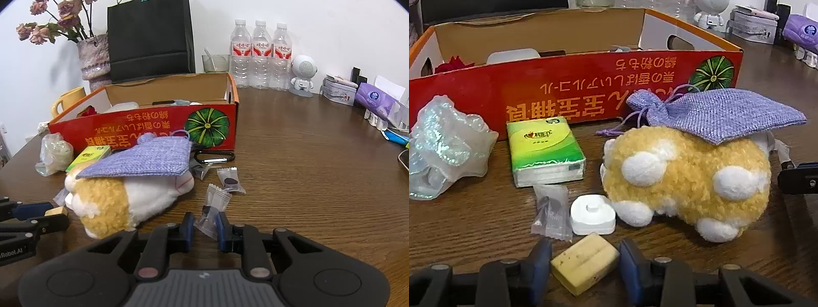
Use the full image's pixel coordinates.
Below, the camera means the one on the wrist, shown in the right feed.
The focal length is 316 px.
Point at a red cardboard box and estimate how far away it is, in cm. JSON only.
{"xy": [571, 90], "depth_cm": 25.5}
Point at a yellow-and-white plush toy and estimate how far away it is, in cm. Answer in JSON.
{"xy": [689, 178], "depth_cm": 16.4}
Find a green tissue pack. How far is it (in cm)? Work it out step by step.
Location: (544, 151)
Endpoints: (510, 157), (581, 148)
Span in pixels = sqrt((581 - 510)^2 + (157 - 148)^2) = 72 px
Real span: about 5.1 cm
Distance from the camera = focal length * real span / span in pixels = 316 * 5.1 / 72 = 22.4 cm
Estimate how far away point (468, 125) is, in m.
0.190
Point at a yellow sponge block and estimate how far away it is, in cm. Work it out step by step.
Location: (584, 263)
Endpoints: (559, 282), (612, 245)
Span in pixels = sqrt((612 - 559)^2 + (282 - 245)^2) = 65 px
Real span: about 3.4 cm
Distance from the camera = focal length * real span / span in pixels = 316 * 3.4 / 65 = 16.5 cm
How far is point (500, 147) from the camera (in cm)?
26.0
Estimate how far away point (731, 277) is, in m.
0.087
